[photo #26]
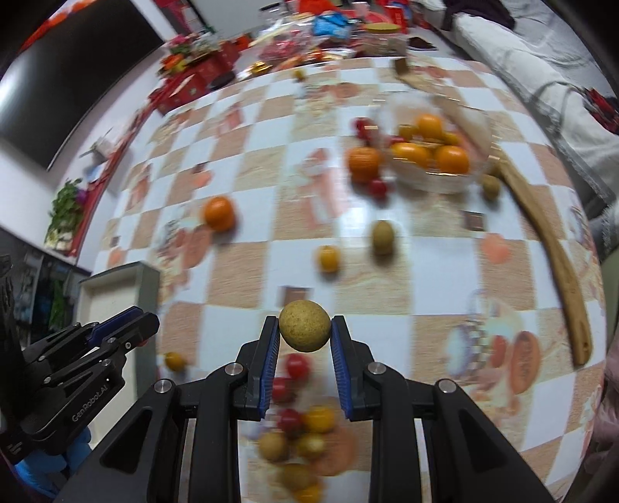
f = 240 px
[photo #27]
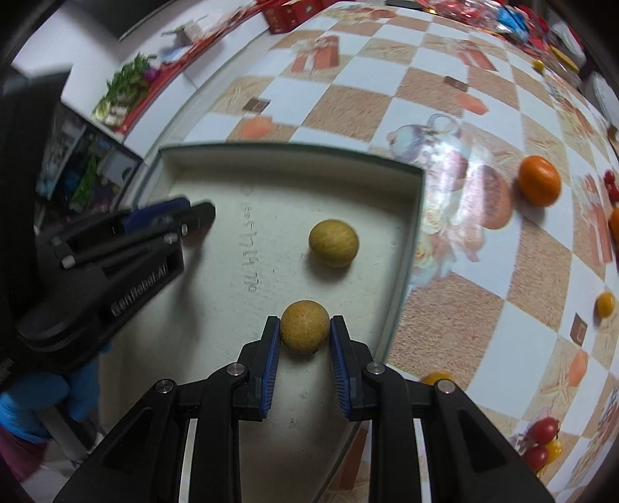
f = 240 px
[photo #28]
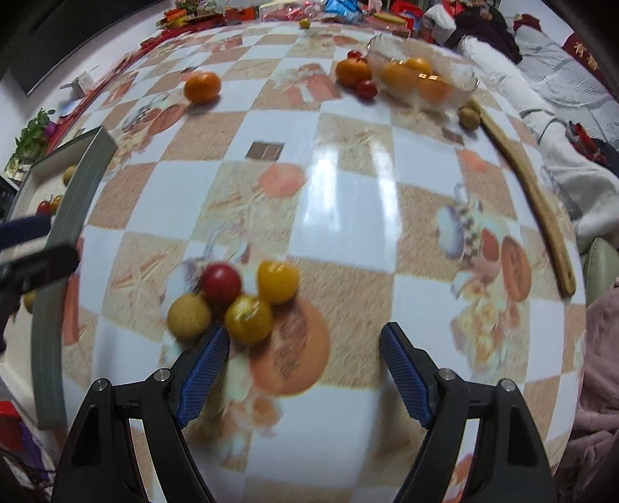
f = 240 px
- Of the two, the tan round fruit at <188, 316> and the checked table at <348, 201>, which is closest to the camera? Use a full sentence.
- In the comparison between the tan round fruit at <188, 316> and the checked table at <348, 201>, the closer to the camera is the tan round fruit.
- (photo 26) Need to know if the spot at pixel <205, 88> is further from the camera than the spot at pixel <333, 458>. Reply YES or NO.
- YES
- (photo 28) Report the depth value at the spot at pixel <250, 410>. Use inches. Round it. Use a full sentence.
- The camera sees the spot at pixel <250, 410> at a depth of 4 in.
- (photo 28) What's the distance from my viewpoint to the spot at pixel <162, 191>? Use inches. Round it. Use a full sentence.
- The distance between the lens and the spot at pixel <162, 191> is 6 in.
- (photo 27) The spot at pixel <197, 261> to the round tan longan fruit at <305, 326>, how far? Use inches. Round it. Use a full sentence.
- The distance of the spot at pixel <197, 261> from the round tan longan fruit at <305, 326> is about 4 in.
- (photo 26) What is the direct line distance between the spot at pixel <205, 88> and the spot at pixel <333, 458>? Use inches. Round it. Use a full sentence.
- Measured point to point, the spot at pixel <205, 88> and the spot at pixel <333, 458> are 98 in apart.
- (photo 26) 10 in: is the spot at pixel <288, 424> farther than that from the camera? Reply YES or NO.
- NO
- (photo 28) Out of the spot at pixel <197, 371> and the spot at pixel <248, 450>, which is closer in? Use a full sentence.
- Of the spot at pixel <197, 371> and the spot at pixel <248, 450>, the lower depth value goes to the spot at pixel <197, 371>.
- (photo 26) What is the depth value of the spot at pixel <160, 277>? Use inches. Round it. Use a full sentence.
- Seen from the camera, the spot at pixel <160, 277> lies at a depth of 10 in.
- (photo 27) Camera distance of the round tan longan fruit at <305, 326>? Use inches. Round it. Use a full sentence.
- The distance from the camera to the round tan longan fruit at <305, 326> is 4 in.
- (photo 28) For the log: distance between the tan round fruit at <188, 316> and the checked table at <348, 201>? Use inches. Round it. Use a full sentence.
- Measured in 3D, the distance from the tan round fruit at <188, 316> to the checked table at <348, 201> is 4 in.
